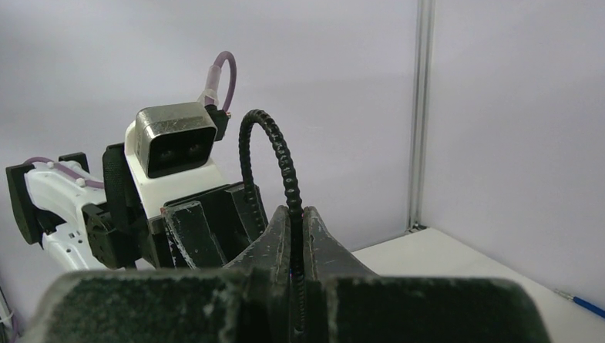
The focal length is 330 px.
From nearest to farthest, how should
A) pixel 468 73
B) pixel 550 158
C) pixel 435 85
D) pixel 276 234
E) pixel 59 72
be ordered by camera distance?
pixel 276 234 → pixel 59 72 → pixel 550 158 → pixel 468 73 → pixel 435 85

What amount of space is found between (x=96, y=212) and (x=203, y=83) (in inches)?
17.27

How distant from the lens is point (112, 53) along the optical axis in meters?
0.612

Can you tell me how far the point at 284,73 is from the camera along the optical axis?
76.2 centimetres

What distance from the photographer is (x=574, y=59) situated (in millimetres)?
607

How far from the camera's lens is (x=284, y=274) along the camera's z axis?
79 mm

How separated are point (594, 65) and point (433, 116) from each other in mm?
372

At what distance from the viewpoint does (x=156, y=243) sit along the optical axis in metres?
0.202

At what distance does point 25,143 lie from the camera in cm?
58.9

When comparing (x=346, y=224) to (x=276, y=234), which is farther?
(x=346, y=224)

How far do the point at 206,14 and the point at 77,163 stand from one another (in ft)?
1.259

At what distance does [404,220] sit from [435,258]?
9.08 inches

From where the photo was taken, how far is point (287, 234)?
0.360 feet

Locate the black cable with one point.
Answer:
(280, 154)

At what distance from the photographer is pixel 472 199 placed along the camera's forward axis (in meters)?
0.858

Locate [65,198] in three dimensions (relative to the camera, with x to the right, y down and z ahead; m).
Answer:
(-0.272, 0.031, 0.374)

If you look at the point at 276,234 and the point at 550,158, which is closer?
the point at 276,234

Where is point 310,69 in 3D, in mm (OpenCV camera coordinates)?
(18, -240, 785)
